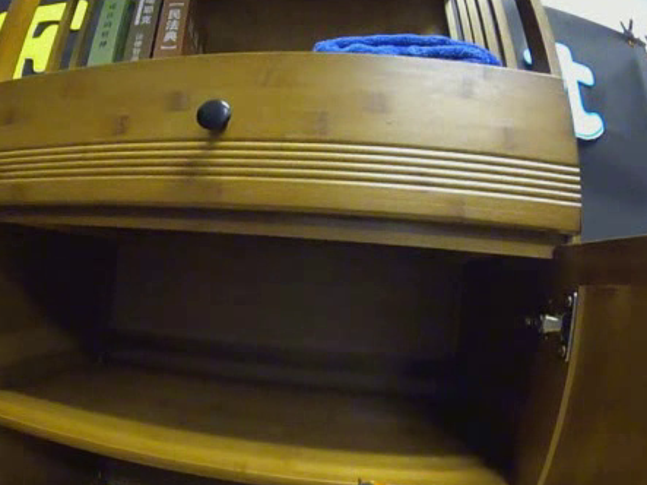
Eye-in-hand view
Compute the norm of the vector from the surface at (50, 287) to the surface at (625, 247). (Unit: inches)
Somewhere around 23.4 inches.
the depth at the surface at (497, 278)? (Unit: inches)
Roughly 19.6 inches.
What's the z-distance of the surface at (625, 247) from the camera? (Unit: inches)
It's about 9.8 inches away.
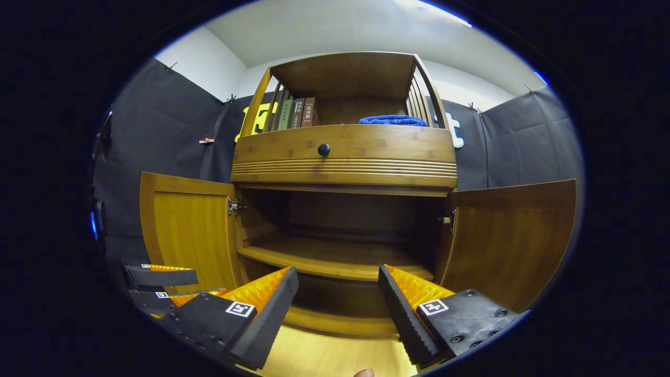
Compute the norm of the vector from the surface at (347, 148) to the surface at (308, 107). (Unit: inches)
Somewhere around 16.8 inches.
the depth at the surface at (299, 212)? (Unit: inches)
Roughly 28.4 inches.
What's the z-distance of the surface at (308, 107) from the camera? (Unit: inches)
It's about 23.6 inches away.
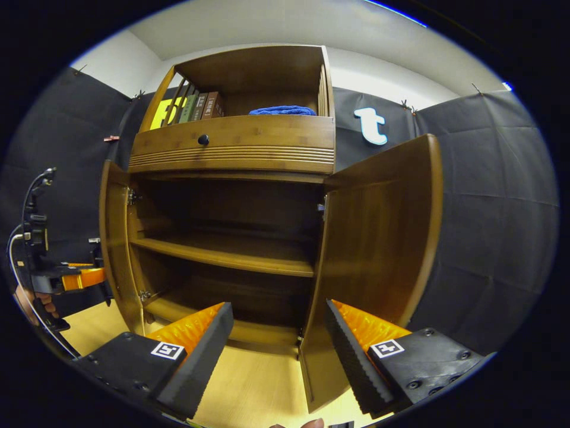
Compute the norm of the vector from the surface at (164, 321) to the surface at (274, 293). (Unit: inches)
Somewhere around 19.6 inches.
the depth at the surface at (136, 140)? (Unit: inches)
Roughly 15.1 inches.
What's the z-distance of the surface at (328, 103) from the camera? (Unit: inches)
It's about 14.7 inches away.
